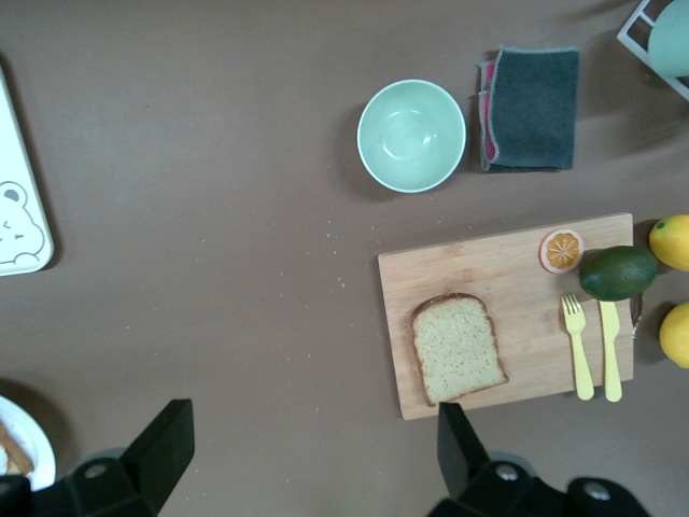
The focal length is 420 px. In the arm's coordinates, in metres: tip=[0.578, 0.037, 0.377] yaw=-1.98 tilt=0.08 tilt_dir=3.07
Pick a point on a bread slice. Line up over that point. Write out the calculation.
Bread slice: at (453, 329)
Spot straight below the gripper: (327, 250)
Offset right in the image ≈ 0.159 m
Offset up in the image ≈ -0.099 m
Image right, in the arm's axes = (cos(yaw), sin(yaw)) = (cos(-1.98), sin(-1.98)) = (-0.398, -0.917)
Image up, in the arm's axes = (-sin(yaw), cos(yaw)) = (0.917, -0.398)
Move = offset right × image right + offset up × image up = 0.159 × (-0.398, -0.917) + (-0.099) × (0.917, -0.398) = (-0.154, -0.106) m
New position = tip + move = (0.578, 0.037) + (-0.154, -0.106) = (0.424, -0.069) m
Length of the move = √((-0.154)² + (-0.106)²) = 0.187 m
Lined up already (within 0.02 m)? 0.187 ≥ 0.02, so no
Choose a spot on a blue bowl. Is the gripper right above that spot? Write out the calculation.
Blue bowl: at (412, 128)
Spot straight below the gripper: (327, 250)
Offset right in the image ≈ 0.103 m
Offset up in the image ≈ 0.147 m
Image right, in the arm's axes = (cos(yaw), sin(yaw)) = (cos(-1.98), sin(-1.98)) = (-0.398, -0.917)
Image up, in the arm's axes = (-sin(yaw), cos(yaw)) = (0.917, -0.398)
Move = offset right × image right + offset up × image up = 0.103 × (-0.398, -0.917) + 0.147 × (0.917, -0.398) = (0.094, -0.153) m
New position = tip + move = (0.578, 0.037) + (0.094, -0.153) = (0.672, -0.116) m
Length of the move = √(0.094² + (-0.153)²) = 0.180 m
Lined up (within 0.02 m)? 0.180 ≥ 0.02, so no
